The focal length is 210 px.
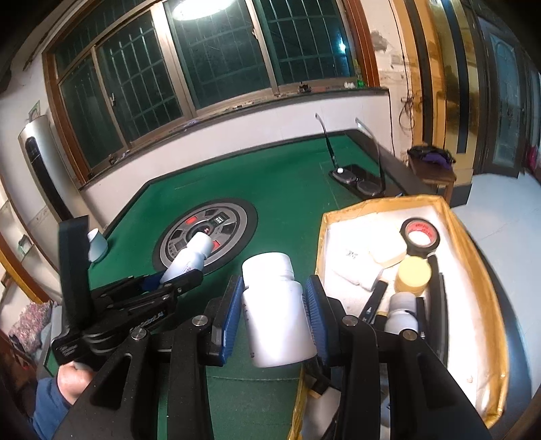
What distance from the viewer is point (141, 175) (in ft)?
4.49

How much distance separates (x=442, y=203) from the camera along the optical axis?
0.706ft

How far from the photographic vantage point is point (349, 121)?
3.972 ft

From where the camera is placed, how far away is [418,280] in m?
0.17

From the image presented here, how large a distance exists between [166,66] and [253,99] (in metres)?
0.74

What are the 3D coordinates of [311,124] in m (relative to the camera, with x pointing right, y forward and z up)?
(0.264, 1.234, 0.689)

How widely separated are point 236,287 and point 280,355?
0.04 meters

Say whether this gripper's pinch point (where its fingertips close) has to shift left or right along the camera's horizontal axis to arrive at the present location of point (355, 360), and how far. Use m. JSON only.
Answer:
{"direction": "right", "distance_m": 0.028}

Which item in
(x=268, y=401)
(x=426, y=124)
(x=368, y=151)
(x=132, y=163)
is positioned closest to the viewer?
(x=268, y=401)

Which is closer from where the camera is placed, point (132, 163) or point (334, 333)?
point (334, 333)

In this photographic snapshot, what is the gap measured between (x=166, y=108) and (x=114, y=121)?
47.6 centimetres

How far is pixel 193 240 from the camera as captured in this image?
0.23 meters

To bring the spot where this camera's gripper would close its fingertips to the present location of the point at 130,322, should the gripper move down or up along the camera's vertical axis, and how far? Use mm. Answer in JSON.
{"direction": "down", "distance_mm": 30}

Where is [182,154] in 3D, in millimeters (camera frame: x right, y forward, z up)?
(-631, 1312, 531)

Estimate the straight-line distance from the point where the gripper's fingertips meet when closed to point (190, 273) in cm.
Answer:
11.2

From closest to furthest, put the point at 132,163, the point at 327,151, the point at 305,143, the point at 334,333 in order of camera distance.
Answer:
the point at 334,333, the point at 327,151, the point at 305,143, the point at 132,163

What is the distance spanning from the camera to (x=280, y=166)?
53.4 centimetres

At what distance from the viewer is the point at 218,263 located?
1.030 feet

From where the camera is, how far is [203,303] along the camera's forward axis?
262 millimetres

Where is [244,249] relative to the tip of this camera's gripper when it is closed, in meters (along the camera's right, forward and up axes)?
(-0.044, 0.195, 0.004)

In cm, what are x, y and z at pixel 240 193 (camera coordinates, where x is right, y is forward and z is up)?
(-7.1, 47.0, 8.2)

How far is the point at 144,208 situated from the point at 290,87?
1178 millimetres

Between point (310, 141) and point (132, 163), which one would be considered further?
point (132, 163)

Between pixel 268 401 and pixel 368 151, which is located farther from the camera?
pixel 368 151

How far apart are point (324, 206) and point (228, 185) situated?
272mm

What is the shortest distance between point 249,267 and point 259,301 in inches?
0.91

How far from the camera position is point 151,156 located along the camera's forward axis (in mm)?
1294
